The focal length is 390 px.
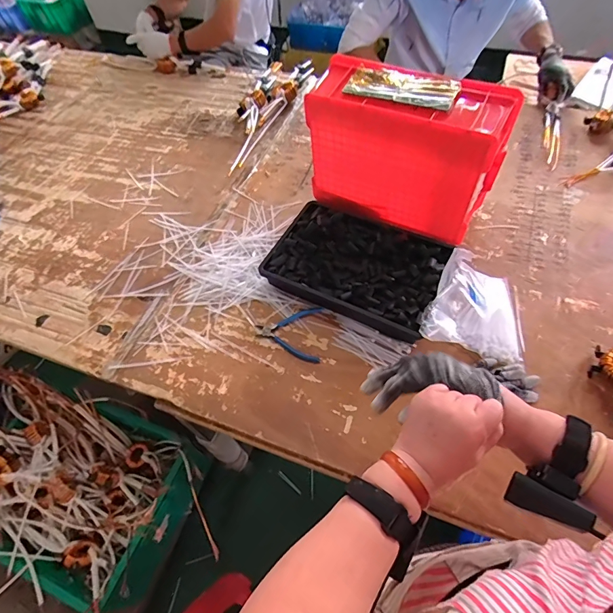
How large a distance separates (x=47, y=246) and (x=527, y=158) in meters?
1.28

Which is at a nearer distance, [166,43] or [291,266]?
[291,266]

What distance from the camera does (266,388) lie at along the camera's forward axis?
0.75 metres

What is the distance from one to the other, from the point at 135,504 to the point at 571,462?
40.95 inches

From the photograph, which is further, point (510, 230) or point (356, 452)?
point (510, 230)

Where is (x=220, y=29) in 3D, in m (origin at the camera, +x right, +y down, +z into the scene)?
(-0.319, -1.032, 1.449)

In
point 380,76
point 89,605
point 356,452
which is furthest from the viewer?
point 89,605

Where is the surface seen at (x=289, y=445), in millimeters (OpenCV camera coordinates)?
(-29, 245, 686)

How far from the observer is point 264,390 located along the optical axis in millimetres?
746

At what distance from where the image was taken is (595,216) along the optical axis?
2.989 ft

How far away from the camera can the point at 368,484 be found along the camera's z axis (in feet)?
1.21

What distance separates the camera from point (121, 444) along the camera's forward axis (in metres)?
1.12

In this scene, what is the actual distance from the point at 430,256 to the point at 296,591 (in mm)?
676

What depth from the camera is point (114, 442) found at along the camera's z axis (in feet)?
3.65

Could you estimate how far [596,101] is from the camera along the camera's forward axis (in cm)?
123.0

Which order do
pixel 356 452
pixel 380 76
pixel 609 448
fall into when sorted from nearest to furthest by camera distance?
pixel 609 448, pixel 356 452, pixel 380 76

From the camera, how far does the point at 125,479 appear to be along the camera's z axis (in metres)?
1.04

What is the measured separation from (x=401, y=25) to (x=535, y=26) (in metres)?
0.40

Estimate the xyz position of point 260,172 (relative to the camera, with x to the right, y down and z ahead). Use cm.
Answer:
(-12.8, -37.6, 109.2)

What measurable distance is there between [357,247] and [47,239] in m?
0.80

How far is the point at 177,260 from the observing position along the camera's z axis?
3.048 ft

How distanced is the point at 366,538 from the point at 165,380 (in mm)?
550

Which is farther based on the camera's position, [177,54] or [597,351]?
[177,54]
